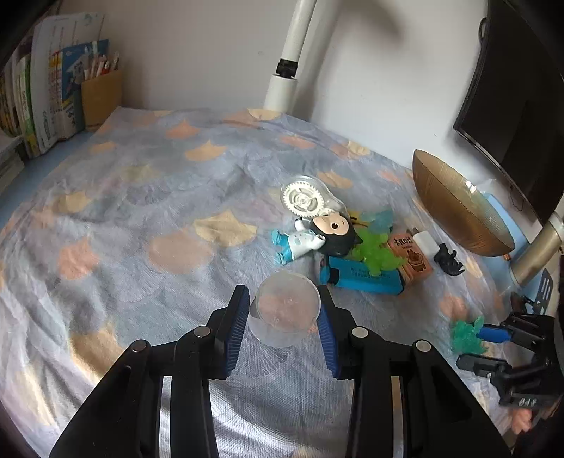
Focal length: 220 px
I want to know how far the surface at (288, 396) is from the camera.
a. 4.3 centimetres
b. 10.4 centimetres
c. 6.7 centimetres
b
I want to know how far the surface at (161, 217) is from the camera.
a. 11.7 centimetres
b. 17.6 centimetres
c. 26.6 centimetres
b
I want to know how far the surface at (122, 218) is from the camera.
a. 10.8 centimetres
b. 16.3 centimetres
b
